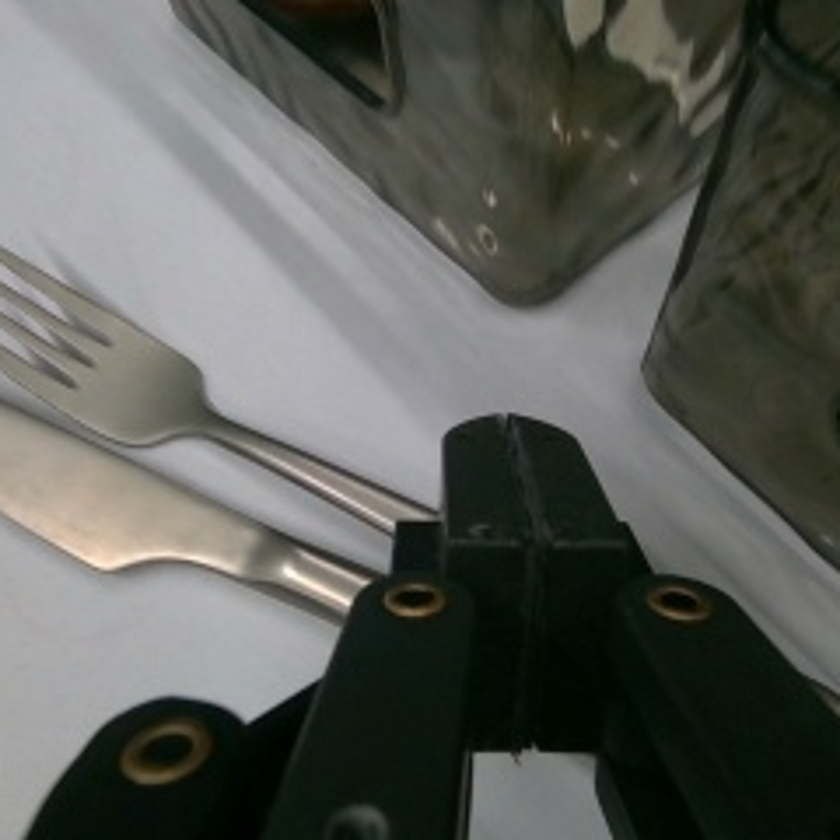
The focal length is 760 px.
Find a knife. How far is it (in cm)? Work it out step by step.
Pixel: (110, 512)
Endpoints: (53, 539), (95, 447)
Apparent size = √((95 - 53)² + (539 - 447)²) = 101 px
Physical size ≈ 1.9 cm
Depth = focal length × physical size / apparent size = 760 × 1.9 / 101 = 14.3 cm
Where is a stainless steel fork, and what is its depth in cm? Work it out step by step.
Pixel: (110, 376)
Endpoints: (132, 444), (186, 358)
Apparent size = √((186 - 132)² + (444 - 358)²) = 102 px
Physical size ≈ 2.1 cm
Depth = focal length × physical size / apparent size = 760 × 2.1 / 102 = 15.6 cm
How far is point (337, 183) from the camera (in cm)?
18.1
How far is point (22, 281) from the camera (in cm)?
17.7
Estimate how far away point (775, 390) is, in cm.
11.4
